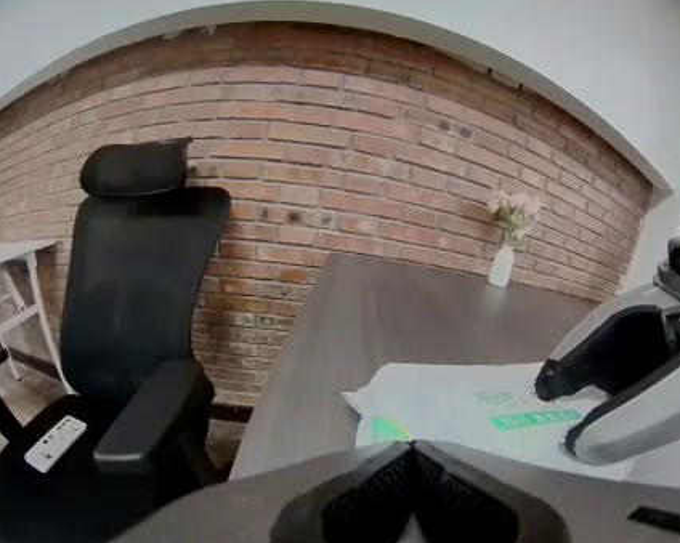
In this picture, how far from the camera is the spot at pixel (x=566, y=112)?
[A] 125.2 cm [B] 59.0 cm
B
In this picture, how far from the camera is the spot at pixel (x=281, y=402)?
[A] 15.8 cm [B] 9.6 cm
A
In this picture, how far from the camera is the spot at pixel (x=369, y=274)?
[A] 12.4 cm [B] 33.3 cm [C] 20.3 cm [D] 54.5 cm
D
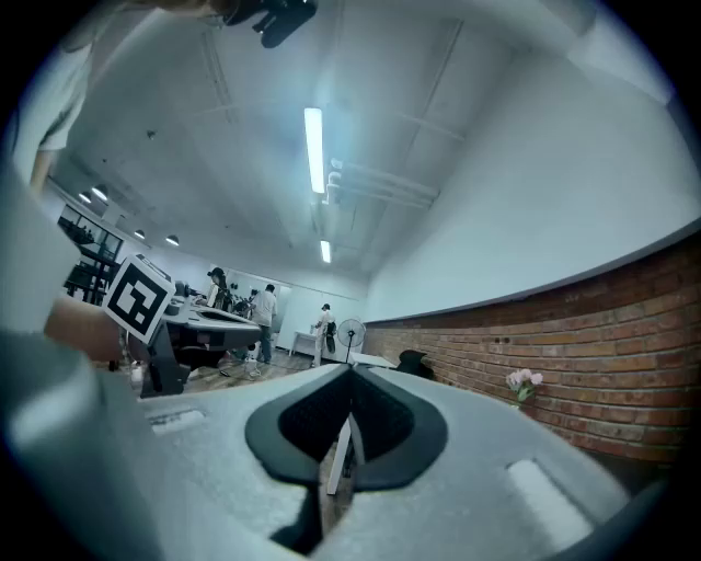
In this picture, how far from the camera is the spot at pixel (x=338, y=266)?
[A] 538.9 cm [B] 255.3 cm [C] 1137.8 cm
A
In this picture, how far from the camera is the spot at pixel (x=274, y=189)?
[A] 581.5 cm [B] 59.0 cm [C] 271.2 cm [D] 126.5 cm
C
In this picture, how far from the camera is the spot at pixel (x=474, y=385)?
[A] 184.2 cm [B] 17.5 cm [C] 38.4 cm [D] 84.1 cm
D
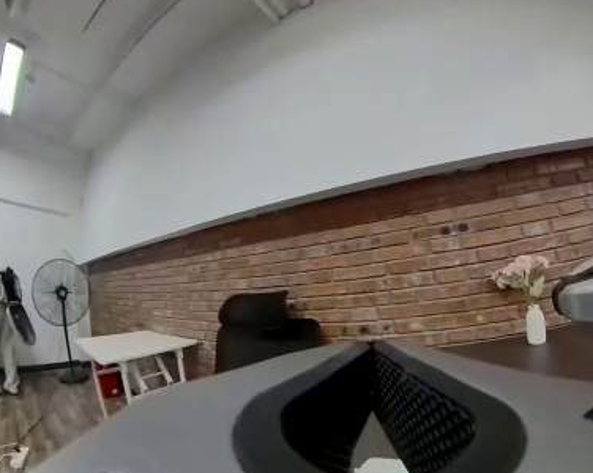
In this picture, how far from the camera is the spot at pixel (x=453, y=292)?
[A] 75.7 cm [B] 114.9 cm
A
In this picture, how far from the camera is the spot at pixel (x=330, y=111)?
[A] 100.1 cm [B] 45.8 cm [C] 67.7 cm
A
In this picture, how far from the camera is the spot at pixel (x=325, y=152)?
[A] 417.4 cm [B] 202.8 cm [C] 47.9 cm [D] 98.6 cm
D
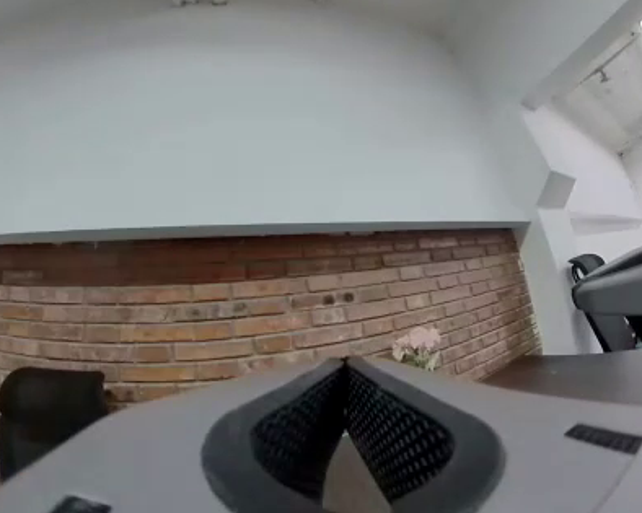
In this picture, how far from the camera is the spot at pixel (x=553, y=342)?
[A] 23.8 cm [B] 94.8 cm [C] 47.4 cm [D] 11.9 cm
B
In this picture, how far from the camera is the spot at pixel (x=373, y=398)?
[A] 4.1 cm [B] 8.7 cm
B
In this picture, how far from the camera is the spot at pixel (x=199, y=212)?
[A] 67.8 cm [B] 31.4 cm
A
